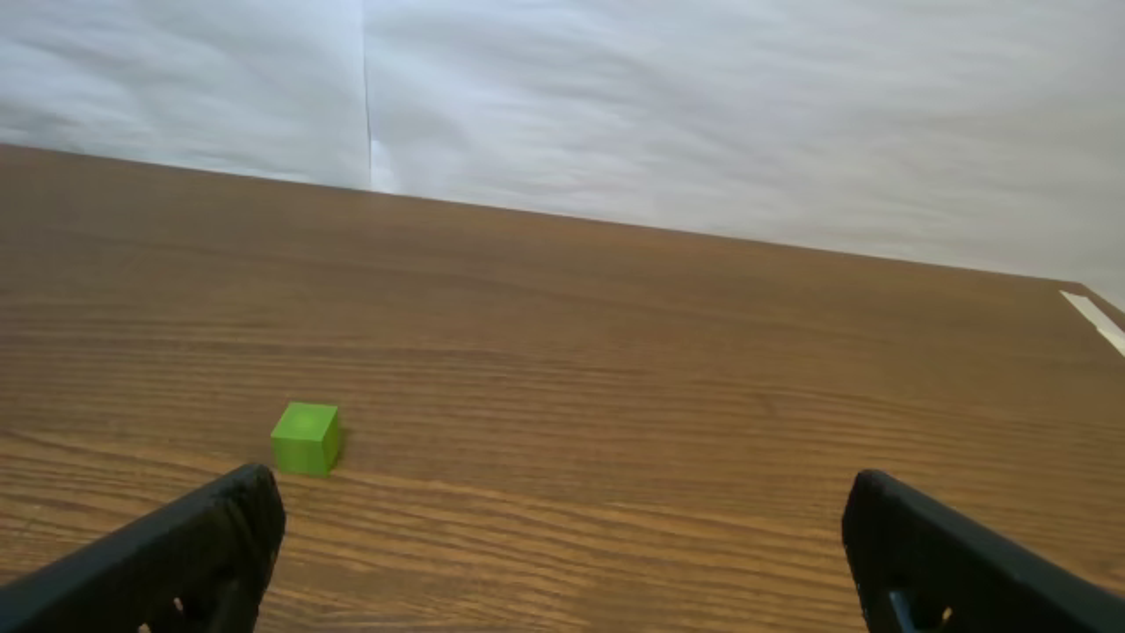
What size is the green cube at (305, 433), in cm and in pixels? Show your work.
Real size ≈ 3.5 cm
Opposite edges: (301, 472), (309, 406)
Size in pixels = √((309 − 301)² + (472 − 406)²) = 66 px
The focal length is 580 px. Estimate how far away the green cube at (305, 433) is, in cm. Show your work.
Depth = focal length × real size / size in pixels = 580 × 3.5 / 66 = 30.8 cm
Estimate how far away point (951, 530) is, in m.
0.074
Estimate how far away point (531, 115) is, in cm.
58.5
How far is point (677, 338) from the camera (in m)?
0.457
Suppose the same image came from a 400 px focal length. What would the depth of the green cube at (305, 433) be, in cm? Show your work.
Depth = focal length × real size / size in pixels = 400 × 3.5 / 66 = 21.2 cm
